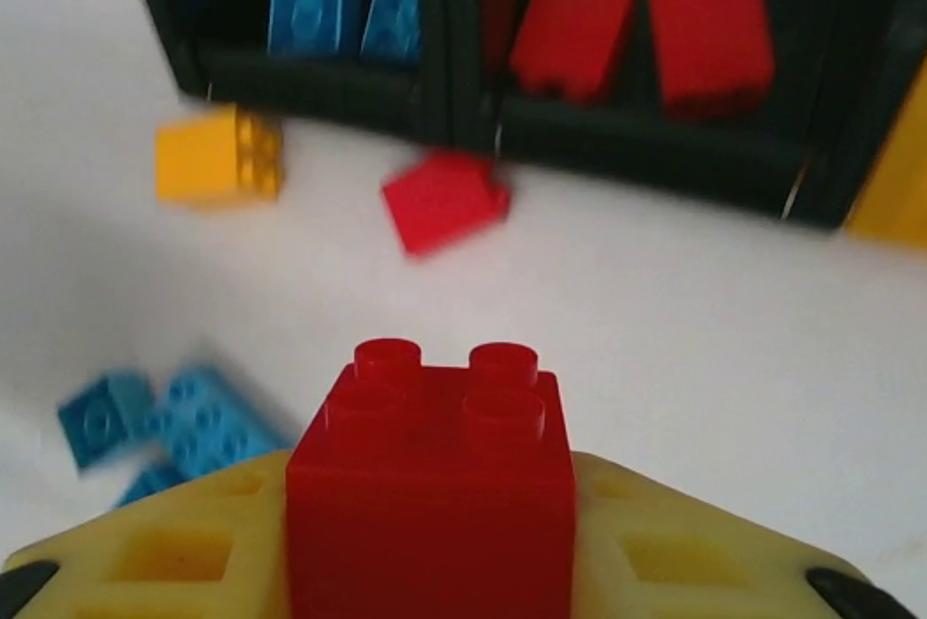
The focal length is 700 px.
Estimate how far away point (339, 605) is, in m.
0.074
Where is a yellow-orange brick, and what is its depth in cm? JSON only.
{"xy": [217, 157], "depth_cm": 27.0}
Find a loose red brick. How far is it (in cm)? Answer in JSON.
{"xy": [444, 200], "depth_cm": 25.5}
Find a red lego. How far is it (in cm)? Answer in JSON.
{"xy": [429, 471], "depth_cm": 7.0}
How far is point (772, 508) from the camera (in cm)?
22.2
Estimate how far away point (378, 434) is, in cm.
7.5
